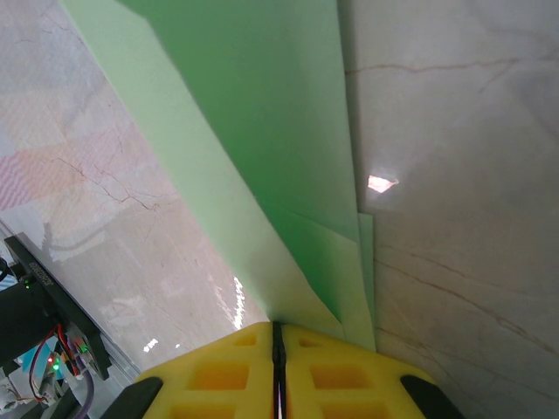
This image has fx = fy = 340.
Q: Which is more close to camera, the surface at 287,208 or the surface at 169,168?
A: The surface at 287,208.
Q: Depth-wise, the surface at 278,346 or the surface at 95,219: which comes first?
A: The surface at 278,346.
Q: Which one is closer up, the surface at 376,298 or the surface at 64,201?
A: The surface at 376,298.
